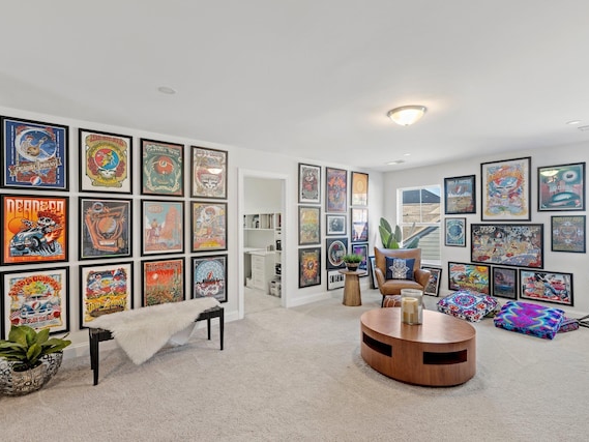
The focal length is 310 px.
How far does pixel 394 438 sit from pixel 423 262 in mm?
4444

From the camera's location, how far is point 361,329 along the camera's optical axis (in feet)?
10.1

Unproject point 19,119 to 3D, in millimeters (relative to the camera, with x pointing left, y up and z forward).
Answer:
(2566, 945, 2845)

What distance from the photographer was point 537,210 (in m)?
4.61

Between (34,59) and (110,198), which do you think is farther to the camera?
(110,198)

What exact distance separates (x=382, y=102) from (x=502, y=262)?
3.65 meters

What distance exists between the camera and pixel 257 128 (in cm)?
355

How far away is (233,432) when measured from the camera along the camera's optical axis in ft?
6.59

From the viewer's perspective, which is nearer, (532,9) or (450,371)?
(532,9)

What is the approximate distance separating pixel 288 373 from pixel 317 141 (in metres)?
2.78

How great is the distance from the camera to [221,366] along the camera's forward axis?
2.91 m

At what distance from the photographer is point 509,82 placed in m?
2.40

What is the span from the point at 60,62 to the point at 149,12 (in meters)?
0.94

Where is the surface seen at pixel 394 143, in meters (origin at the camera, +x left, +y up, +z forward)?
(-1.36, 1.05, 4.25)

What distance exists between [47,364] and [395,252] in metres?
4.76

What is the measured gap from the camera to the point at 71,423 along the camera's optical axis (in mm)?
2070

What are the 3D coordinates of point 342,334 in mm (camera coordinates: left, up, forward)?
(-566, -1362, 3740)

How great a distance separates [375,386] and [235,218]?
107 inches

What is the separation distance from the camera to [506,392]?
8.11ft

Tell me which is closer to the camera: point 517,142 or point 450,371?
point 450,371

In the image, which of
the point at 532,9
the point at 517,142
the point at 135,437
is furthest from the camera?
the point at 517,142

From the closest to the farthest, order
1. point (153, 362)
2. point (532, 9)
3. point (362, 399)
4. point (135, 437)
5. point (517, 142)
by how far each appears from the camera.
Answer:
point (532, 9), point (135, 437), point (362, 399), point (153, 362), point (517, 142)

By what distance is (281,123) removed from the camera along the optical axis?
11.0ft
